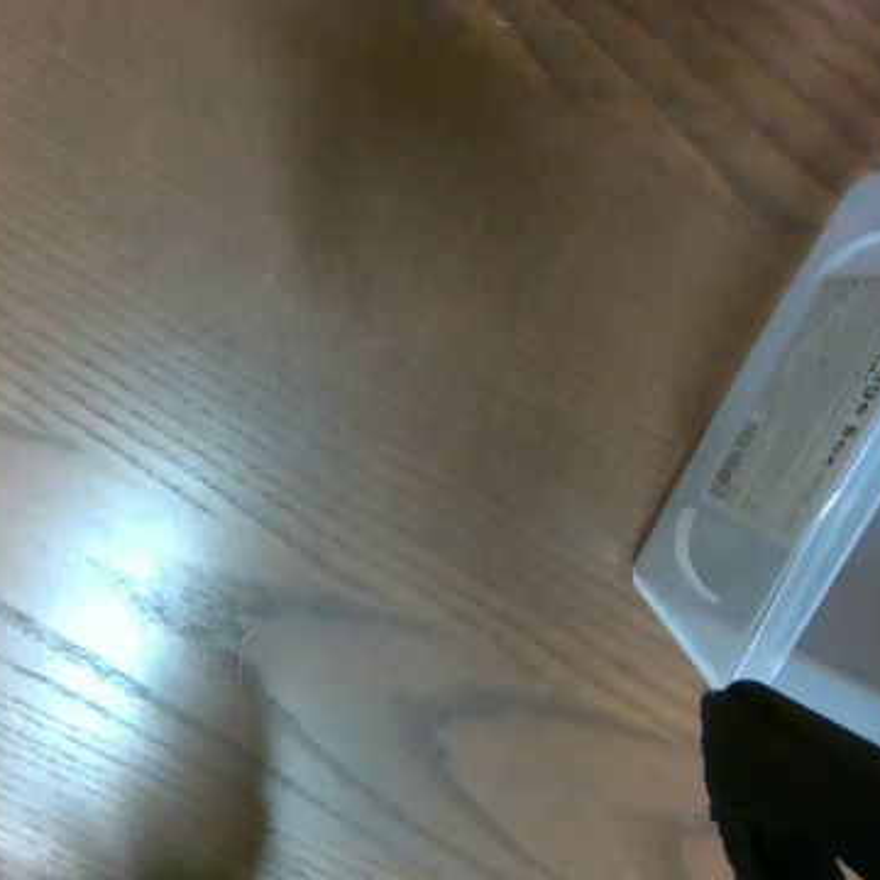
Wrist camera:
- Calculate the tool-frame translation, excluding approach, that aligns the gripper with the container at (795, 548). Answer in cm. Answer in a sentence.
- In the gripper frame, pointing the fingers straight at the container at (795, 548) calls for a shift of 11.7 centimetres to the right and 3.7 centimetres down.
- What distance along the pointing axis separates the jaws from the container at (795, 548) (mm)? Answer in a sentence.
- The fingertips would come level with the container at (795, 548) after a forward move of 93 millimetres.
